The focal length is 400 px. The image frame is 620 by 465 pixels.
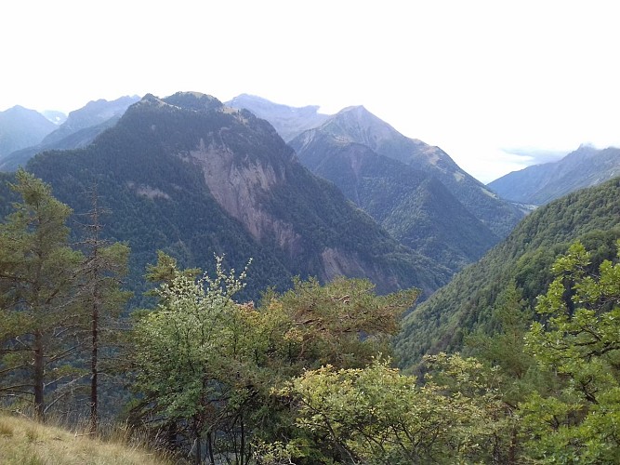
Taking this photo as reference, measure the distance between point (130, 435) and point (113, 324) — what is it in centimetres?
444

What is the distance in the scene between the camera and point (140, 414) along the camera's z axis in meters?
16.5

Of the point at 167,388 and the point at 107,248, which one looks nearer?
the point at 167,388

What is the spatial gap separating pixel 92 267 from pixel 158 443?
6.30m

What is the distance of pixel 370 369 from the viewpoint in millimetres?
9367

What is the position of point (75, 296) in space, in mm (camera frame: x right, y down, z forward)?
(-8431, 2292, 14461)

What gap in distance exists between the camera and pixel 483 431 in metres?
9.02

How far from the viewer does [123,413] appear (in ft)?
64.1

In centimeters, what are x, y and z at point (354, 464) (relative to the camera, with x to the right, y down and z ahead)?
(96, 501, 869)

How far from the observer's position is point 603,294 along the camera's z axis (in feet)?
27.3

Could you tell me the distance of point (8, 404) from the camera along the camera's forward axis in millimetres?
20031

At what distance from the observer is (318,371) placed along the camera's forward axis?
11.1 metres

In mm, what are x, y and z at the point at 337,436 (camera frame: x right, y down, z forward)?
(645, 4721, 9297)

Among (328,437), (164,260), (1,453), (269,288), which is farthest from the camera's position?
(164,260)

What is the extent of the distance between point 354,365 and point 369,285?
3.57 metres

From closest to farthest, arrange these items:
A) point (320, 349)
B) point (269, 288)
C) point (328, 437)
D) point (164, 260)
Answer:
1. point (328, 437)
2. point (320, 349)
3. point (269, 288)
4. point (164, 260)

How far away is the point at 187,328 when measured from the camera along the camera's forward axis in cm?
1170

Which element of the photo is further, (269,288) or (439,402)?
(269,288)

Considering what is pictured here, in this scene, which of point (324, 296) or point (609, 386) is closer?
point (609, 386)

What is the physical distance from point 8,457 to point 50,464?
66cm

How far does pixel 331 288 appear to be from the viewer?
55.8 ft

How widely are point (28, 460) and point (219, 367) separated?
581 cm

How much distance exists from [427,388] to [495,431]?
1920 mm
